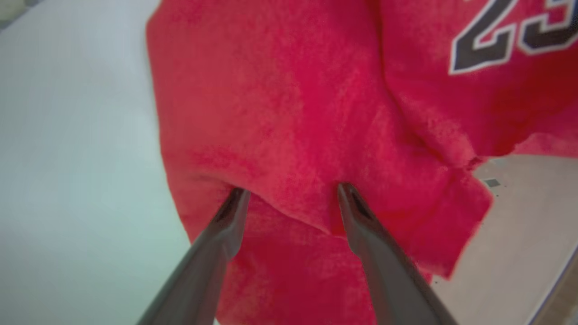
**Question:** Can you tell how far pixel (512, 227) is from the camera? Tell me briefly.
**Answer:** 10.7 cm from the camera.

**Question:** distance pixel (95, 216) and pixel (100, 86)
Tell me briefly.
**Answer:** That's roughly 6.2 cm.

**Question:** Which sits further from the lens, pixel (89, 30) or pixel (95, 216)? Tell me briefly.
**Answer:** Pixel (95, 216) is farther.

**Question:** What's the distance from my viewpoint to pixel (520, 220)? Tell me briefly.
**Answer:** It's 10.6 cm away.

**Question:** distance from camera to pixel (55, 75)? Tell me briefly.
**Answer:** Depth: 7.8 cm.

